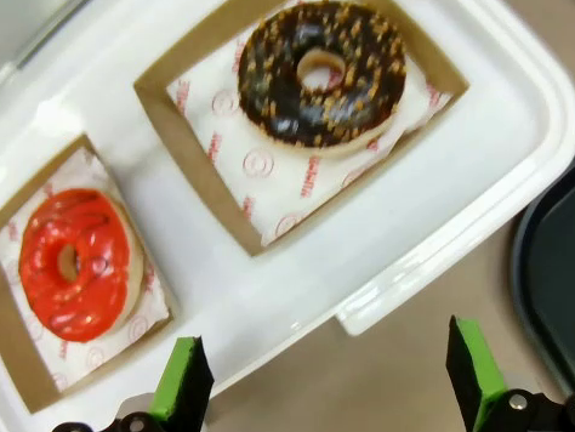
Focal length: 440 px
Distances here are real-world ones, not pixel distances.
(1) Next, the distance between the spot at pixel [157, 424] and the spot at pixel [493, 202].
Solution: 18.8 cm
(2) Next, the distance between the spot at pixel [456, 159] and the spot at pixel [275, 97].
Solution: 10.5 cm
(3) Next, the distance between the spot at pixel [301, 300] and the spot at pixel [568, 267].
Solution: 15.6 cm
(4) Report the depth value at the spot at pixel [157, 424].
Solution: 9.3 cm
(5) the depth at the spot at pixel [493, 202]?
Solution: 20.9 cm
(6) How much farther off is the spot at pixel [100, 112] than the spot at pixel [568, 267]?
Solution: 7.1 cm
